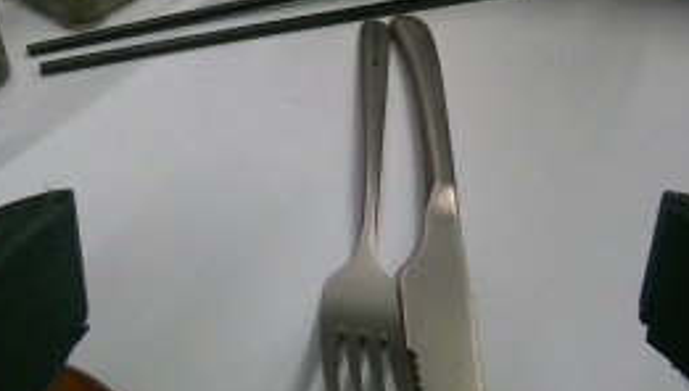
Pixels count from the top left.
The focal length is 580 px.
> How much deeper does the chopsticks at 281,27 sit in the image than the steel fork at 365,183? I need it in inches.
2.0 inches.
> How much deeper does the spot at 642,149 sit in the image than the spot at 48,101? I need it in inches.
1.5 inches.
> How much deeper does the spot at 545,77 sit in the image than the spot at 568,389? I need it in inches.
3.8 inches.
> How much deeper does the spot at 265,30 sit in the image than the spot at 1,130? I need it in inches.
2.3 inches.
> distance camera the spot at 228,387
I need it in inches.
5.8 inches.
